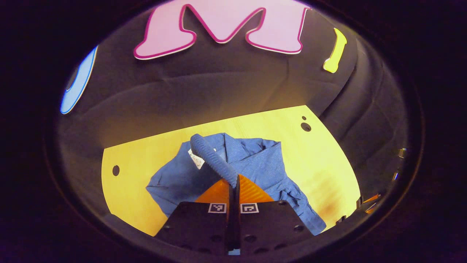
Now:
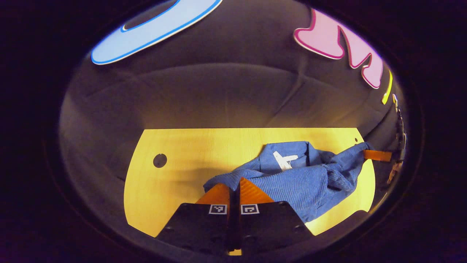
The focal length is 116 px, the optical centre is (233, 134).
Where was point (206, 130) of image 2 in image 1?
[140, 140]
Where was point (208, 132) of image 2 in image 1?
[141, 141]
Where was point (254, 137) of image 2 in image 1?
[175, 139]
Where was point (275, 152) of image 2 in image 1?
[190, 149]
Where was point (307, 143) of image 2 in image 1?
[223, 134]
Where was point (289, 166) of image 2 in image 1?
[206, 161]
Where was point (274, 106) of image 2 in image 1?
[169, 110]
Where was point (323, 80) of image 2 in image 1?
[193, 72]
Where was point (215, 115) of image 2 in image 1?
[135, 128]
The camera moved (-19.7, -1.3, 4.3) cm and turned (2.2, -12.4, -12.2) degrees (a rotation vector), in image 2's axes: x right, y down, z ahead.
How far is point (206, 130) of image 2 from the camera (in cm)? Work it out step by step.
Same point in image 1: (140, 140)
Lens distortion: too large to triangulate
Estimated depth ≈ 39.5 cm
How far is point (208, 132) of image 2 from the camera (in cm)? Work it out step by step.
Same point in image 1: (141, 141)
Lens distortion: too large to triangulate
Estimated depth ≈ 39.1 cm
